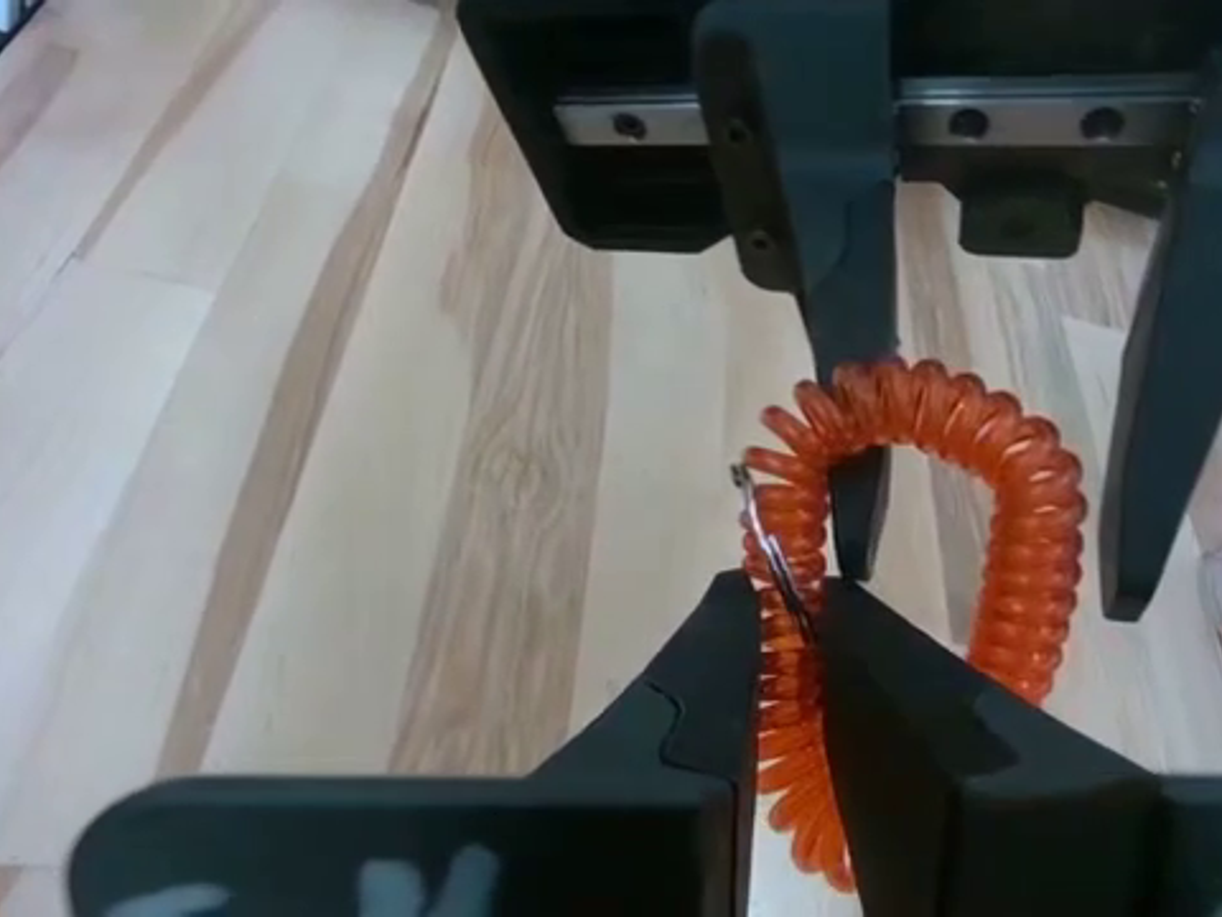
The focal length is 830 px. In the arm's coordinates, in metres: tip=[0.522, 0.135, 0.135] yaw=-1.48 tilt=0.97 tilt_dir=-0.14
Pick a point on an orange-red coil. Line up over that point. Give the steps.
Orange-red coil: at (899, 406)
Spot straight below the gripper: (789, 605)
Gap right in the image ≈ 0.005 m
Gap up in the image ≈ 0.018 m
Image right, in the arm's axes = (cos(yaw), sin(yaw)) = (cos(-1.48), sin(-1.48)) = (0.091, -0.996)
Image up, in the arm's axes = (-sin(yaw), cos(yaw)) = (0.996, 0.091)
Move = gap right * image right + gap up * image up = 0.005 * (0.091, -0.996) + 0.018 * (0.996, 0.091) = (0.018, -0.003) m
Target = tip + move = (0.522, 0.135) + (0.018, -0.003) = (0.540, 0.132) m
Length of the move = sqrt(0.018^2 + (-0.003)^2) = 0.018 m
Lined up already (within 0.02 m)? 0.018 < 0.02, so yes
